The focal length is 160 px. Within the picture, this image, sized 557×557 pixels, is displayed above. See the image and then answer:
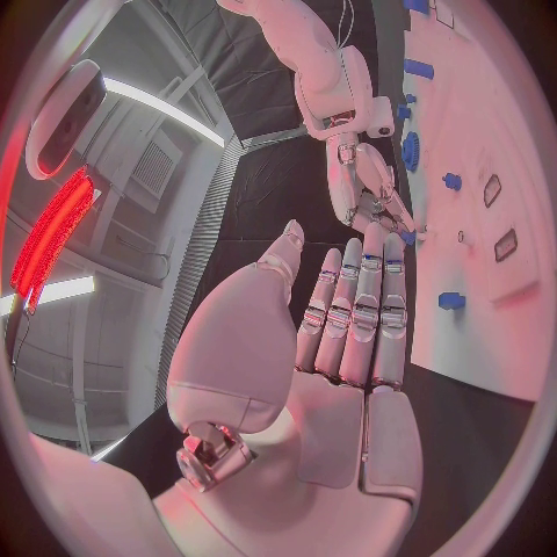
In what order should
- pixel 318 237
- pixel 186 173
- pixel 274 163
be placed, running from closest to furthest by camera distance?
pixel 318 237 < pixel 274 163 < pixel 186 173

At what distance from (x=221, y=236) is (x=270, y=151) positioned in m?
0.697

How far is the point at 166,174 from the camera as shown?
153.9 centimetres

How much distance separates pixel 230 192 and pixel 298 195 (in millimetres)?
718

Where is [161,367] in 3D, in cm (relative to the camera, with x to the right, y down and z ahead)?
(-121.6, 70.7, 123.5)

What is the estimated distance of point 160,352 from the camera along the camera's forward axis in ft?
4.215

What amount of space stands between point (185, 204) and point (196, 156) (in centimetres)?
68.1

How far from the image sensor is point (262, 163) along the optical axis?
1137 mm

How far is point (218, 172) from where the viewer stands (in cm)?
155.0

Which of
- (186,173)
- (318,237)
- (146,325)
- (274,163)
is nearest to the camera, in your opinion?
(318,237)

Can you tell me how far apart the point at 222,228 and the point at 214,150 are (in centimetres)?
114.7

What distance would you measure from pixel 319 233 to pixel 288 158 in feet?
1.946

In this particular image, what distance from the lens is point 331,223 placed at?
2.440 ft

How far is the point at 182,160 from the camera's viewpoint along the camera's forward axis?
1.696 m

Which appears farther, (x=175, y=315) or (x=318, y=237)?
(x=175, y=315)

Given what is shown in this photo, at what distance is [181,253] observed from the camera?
57.01 inches

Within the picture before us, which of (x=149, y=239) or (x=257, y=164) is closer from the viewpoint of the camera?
(x=257, y=164)

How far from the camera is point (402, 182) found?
0.834 ft

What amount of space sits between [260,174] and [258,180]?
4.6 cm

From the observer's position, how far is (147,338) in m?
1.311

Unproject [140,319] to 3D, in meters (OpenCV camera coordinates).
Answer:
(-1.532, 0.341, 1.291)

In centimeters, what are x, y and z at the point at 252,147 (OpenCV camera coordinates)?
(-27.7, -103.2, 129.7)
